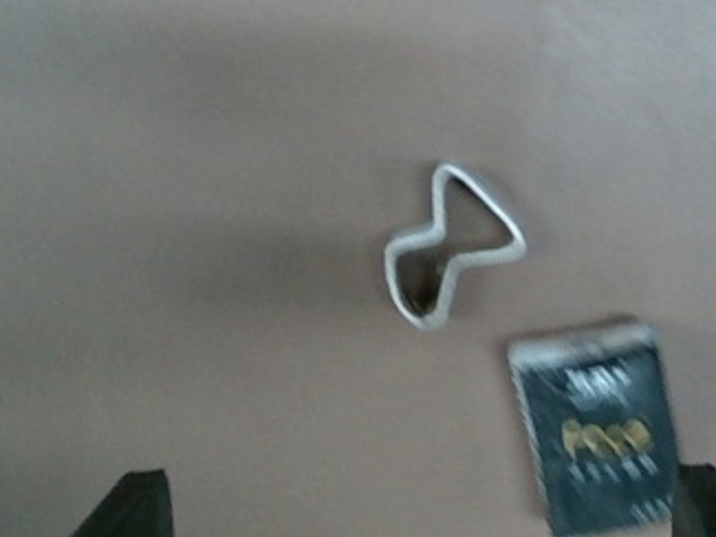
**Distance of the point at (166, 185) from camera < 20 inches?**
yes

**The point at (521, 111) is how far from the camera (inches)? Leave out the unit.**
12.0

**Say how far the point at (122, 199) is from the point at (188, 199). [inches] Leave out the unit.**
1.0

**How far is the point at (584, 150) from where the picture was taken (inches)? Leave out the unit.**
12.0

**Can you measure the point at (521, 111) to the point at (487, 474) (inches)? Leave out the unit.**
5.6

**What's the depth of the point at (188, 199) in this frame (inches)? Leave out the unit.**
13.0

